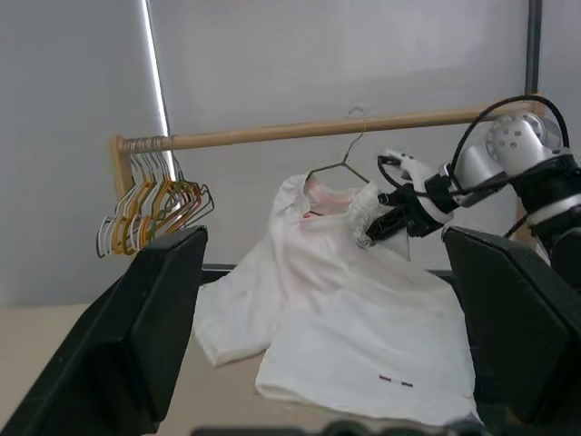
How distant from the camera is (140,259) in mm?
76

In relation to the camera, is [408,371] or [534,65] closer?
[408,371]

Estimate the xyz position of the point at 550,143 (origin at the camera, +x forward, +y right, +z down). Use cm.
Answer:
(34.6, 26.0, -7.6)

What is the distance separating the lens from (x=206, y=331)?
0.543 metres

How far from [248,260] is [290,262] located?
8.6cm

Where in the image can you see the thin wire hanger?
[338, 167]

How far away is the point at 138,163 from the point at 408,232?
0.526 metres

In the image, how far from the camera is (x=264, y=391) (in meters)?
0.425

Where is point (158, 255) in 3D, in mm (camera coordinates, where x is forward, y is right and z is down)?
(76, -27, 8)

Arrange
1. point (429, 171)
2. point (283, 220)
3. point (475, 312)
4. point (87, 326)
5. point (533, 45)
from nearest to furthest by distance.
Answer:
point (87, 326), point (475, 312), point (429, 171), point (283, 220), point (533, 45)

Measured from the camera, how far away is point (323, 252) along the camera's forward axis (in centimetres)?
52.7

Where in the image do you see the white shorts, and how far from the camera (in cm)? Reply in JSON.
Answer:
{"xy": [336, 301], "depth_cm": 52.3}

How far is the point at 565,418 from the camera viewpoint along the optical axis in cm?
6.2

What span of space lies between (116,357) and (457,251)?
0.287ft

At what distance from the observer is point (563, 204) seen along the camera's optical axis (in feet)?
1.091

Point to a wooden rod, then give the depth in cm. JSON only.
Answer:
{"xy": [273, 135], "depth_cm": 69.6}

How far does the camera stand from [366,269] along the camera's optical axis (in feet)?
1.711

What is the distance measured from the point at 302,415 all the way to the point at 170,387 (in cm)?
35.6

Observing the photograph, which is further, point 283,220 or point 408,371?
point 283,220

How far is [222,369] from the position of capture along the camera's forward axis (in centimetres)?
47.6
